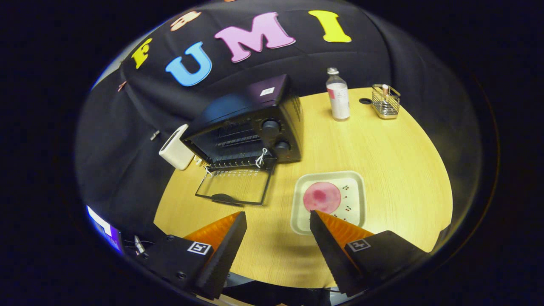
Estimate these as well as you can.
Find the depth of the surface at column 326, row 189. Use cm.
~28.4 centimeters

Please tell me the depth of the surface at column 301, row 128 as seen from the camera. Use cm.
~38.5 centimeters

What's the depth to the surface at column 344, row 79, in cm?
~58.3 centimeters

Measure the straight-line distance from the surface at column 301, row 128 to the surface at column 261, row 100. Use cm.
~16.3 centimeters

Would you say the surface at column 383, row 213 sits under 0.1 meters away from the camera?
no

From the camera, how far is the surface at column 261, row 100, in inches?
~10.4 inches

